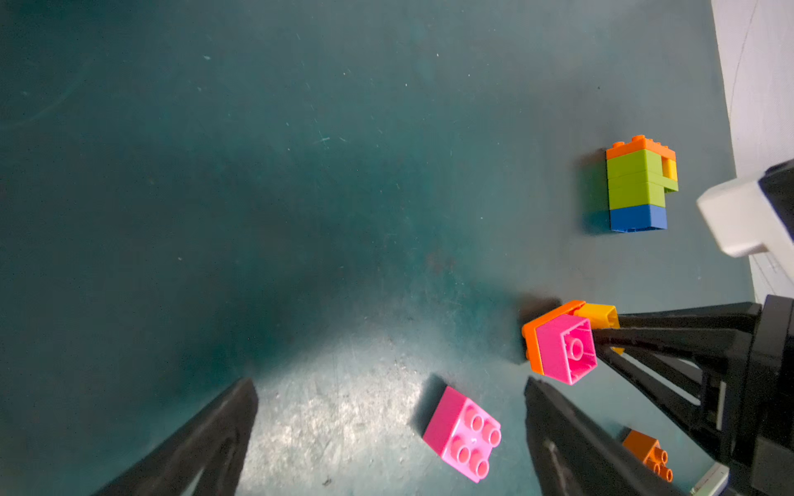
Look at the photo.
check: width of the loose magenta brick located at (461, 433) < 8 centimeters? yes
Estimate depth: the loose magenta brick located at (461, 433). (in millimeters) Somewhere near 148 millimeters.
